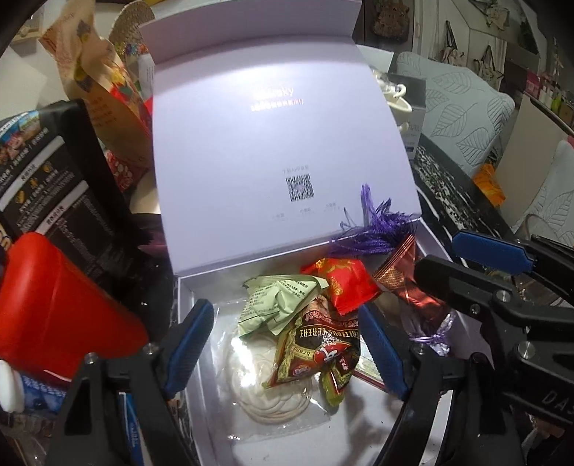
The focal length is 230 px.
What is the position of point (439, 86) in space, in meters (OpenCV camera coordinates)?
(0.447, -0.437, 0.445)

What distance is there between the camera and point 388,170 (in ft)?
0.598

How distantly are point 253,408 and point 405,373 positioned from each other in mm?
126

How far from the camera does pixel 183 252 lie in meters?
0.162

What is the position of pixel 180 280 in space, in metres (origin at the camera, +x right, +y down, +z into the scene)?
(-0.083, 0.036, 0.161)

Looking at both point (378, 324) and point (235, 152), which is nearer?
point (378, 324)

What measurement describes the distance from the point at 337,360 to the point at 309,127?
18.0 centimetres

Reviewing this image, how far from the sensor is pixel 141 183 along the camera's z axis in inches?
8.40

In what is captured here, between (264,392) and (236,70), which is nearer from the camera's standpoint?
(264,392)

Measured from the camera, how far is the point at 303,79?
6.89 inches

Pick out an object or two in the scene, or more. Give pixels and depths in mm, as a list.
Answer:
- green packet (274, 302): 147 mm
- brown cereal packet (318, 346): 128 mm
- purple tassel (373, 228): 167 mm
- open white box (185, 298): 160 mm
- red packet (344, 284): 149 mm

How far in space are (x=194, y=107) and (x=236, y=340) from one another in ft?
0.664

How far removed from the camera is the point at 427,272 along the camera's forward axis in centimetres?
9.4

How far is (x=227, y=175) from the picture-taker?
0.546ft

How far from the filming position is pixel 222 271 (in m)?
0.167

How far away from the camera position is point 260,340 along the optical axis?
166 mm

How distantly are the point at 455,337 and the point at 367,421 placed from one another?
0.356ft

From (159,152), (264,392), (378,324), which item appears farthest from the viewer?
(159,152)
